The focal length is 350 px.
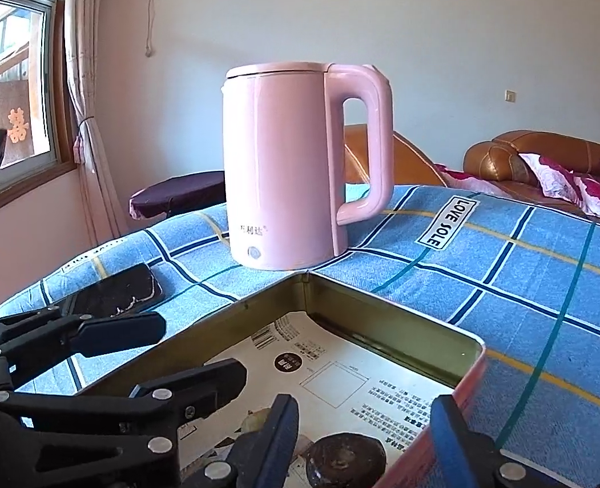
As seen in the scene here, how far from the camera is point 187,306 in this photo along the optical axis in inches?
12.41

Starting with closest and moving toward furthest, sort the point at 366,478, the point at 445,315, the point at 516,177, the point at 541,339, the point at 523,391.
the point at 366,478 → the point at 523,391 → the point at 541,339 → the point at 445,315 → the point at 516,177

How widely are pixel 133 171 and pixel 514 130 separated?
109.31 inches

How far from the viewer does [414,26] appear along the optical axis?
2000 millimetres

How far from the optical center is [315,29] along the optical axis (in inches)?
78.04

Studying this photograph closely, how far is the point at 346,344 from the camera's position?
24.3 cm

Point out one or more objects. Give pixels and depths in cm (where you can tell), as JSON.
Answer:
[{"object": "pink metal tin", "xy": [418, 428]}, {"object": "pink electric kettle", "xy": [301, 165], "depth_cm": 34.4}, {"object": "dark brown round fruit", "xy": [345, 465], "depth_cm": 12.9}]

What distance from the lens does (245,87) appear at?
12.71 inches

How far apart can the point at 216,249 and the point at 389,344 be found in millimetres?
272

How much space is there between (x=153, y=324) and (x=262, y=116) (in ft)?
0.74

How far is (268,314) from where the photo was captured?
252mm

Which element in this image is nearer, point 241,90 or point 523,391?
point 523,391

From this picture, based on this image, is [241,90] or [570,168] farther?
[570,168]

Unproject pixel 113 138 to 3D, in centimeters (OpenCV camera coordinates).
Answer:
(-126.5, -75.2, 205.2)

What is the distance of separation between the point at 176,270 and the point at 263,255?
0.10m

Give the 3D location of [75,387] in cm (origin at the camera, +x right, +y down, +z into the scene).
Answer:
(-18.9, 10.1, 22.5)

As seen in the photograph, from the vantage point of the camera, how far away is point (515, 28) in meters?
1.99

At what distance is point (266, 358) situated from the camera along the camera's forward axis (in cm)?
23.7
